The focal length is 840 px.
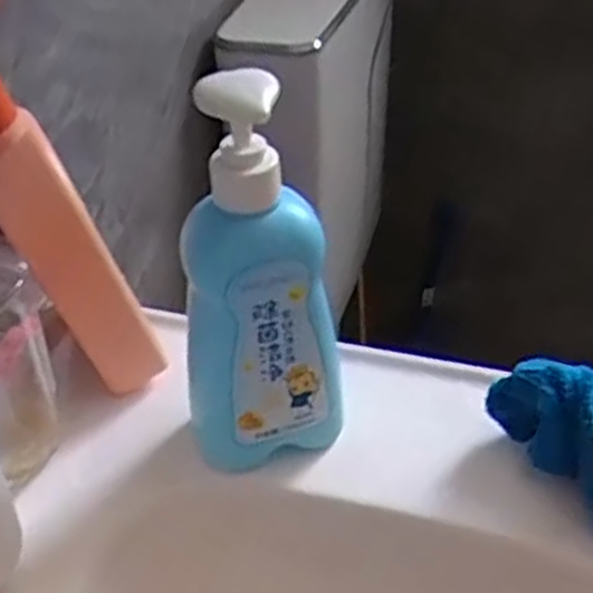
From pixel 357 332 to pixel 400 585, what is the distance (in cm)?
112.2

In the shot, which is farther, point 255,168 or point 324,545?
point 324,545

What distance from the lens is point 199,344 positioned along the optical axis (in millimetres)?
430

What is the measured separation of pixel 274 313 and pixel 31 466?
168 mm

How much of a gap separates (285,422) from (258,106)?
17.7cm

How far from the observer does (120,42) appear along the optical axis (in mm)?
622

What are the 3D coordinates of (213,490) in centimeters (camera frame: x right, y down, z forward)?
(-4.5, 10.6, 45.1)

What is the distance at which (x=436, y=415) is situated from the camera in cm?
48.8

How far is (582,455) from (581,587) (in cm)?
6.6

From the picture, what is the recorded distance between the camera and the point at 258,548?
44.8 centimetres

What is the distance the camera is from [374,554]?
44.0 cm

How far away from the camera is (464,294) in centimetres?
166.1

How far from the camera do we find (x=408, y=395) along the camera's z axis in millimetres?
500

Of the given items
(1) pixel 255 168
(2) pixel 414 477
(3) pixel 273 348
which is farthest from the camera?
(2) pixel 414 477

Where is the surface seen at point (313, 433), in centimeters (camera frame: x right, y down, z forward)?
(0.9, 7.5, 45.4)

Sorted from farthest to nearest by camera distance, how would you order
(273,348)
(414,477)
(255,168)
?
1. (414,477)
2. (273,348)
3. (255,168)

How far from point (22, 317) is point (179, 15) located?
0.40 meters

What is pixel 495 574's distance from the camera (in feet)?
1.39

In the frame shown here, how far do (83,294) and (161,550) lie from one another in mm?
145

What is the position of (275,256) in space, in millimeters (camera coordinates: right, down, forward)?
(-10, -18, 384)

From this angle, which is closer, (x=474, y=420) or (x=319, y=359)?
(x=319, y=359)

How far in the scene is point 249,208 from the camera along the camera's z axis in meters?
0.38
